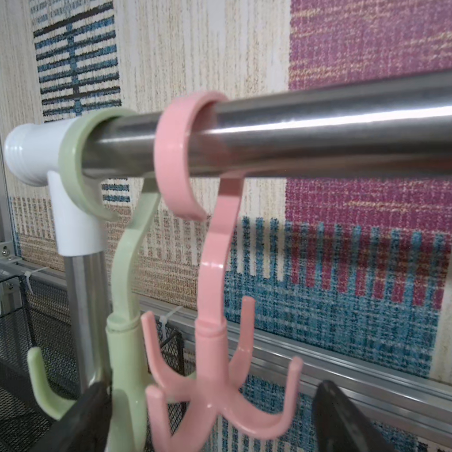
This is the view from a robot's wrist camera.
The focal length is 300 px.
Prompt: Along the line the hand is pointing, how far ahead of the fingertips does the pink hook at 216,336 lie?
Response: That'd be 0.6 inches.

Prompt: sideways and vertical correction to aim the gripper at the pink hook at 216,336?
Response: Slide 0.0 inches right and 0.4 inches up.

